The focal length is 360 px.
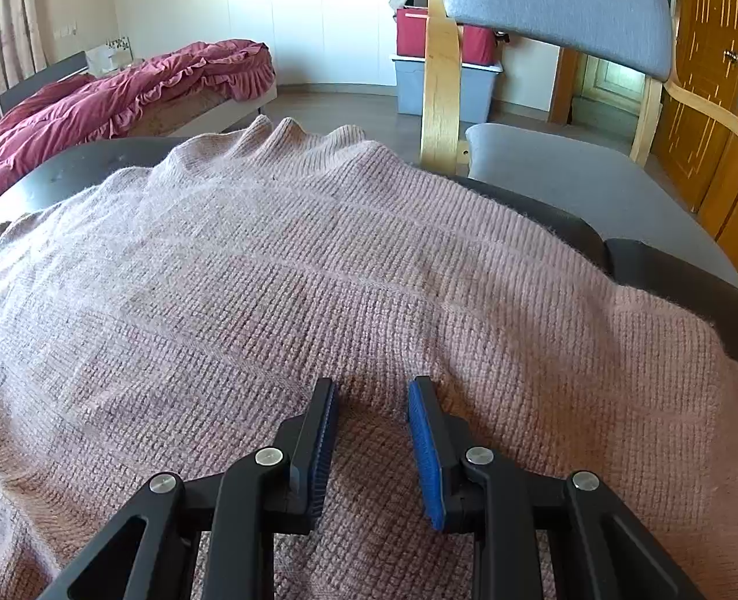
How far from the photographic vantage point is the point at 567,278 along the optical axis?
14.6 cm

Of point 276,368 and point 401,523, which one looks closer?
point 401,523

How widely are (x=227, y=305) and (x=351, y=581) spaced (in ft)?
0.38

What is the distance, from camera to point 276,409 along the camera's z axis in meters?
0.11

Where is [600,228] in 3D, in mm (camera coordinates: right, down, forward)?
(252, -78, 322)

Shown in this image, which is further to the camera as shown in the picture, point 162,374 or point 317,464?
point 162,374

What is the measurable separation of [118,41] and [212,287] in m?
3.47

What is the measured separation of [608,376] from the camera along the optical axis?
114 mm

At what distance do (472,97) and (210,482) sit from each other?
191.6cm

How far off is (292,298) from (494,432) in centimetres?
9.4

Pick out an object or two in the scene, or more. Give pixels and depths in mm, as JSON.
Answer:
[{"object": "crimson ruffled quilt", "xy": [127, 96], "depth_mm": 828}, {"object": "pink knitted sweater", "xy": [271, 283], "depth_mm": 152}, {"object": "red box", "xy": [410, 32], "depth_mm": 1368}]

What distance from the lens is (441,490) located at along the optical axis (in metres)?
0.07

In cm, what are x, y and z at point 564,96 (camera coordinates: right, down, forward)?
(117.4, -121.9, 163.9)

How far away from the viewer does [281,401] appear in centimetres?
11.6

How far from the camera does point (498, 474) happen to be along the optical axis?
0.223 feet

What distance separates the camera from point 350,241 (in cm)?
16.9

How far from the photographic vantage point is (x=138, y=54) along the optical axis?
2.05 m
